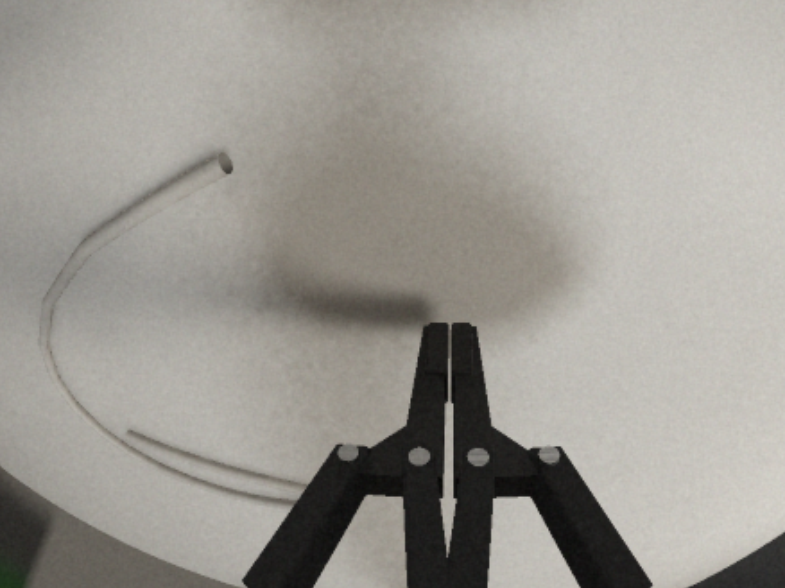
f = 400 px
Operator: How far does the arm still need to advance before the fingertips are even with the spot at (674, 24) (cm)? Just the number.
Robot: 1.2
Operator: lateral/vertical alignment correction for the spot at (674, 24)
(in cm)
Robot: 6.0 to the right, 9.5 up
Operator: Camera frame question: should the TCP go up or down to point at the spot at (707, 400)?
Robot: down
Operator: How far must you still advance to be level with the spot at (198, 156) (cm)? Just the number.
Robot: 0.7
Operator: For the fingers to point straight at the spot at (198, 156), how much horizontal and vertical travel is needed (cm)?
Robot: 7.3 to the left, 5.8 up
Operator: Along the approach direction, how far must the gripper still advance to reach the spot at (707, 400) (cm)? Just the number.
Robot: 1.8
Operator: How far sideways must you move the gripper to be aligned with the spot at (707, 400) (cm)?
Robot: 13.1 to the right
